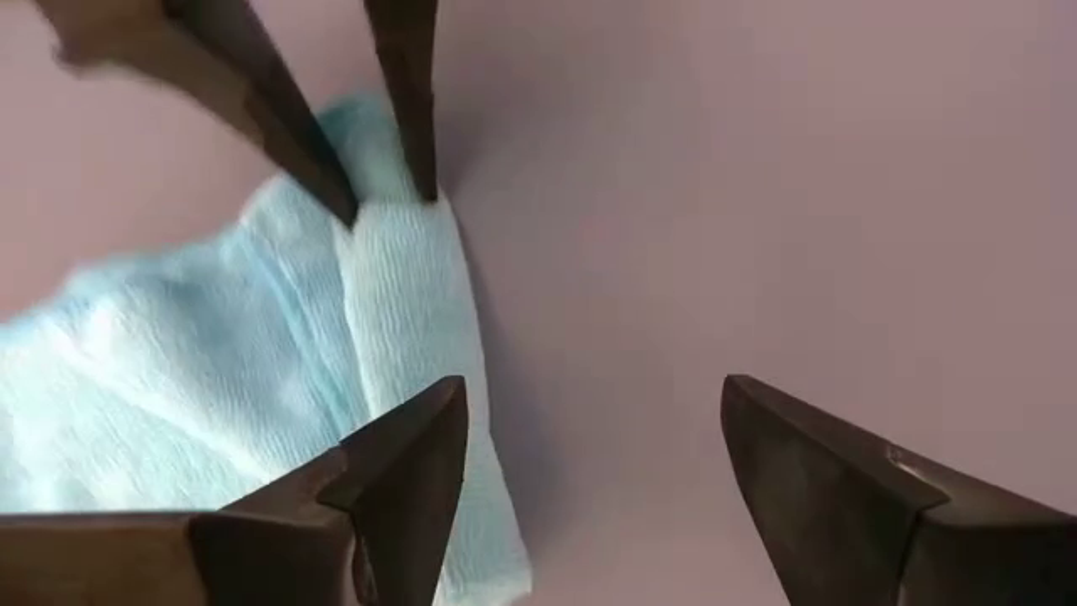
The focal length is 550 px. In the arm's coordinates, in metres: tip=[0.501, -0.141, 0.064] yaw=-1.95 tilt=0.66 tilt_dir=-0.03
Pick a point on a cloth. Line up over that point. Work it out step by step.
Cloth: pixel (214, 352)
Where the gripper would land: (626, 420)
Offset right in the picture ≈ -0.127 m
Offset up in the picture ≈ 0.022 m
Picture right, in the arm's axes = (cos(yaw), sin(yaw)) = (cos(-1.95), sin(-1.95)) = (-0.370, -0.929)
Picture up, in the arm's axes = (-sin(yaw), cos(yaw)) = (0.929, -0.370)
Move = offset right × picture right + offset up × picture up = -0.127 × (-0.370, -0.929) + 0.022 × (0.929, -0.370) = (0.067, 0.110) m
Target = tip + move = (0.501, -0.141) + (0.067, 0.110) = (0.568, -0.031) m
Length of the move = √(0.067² + 0.110²) = 0.129 m
Lined up before the move (within 0.02 m)? 0.129 ≥ 0.02, so no
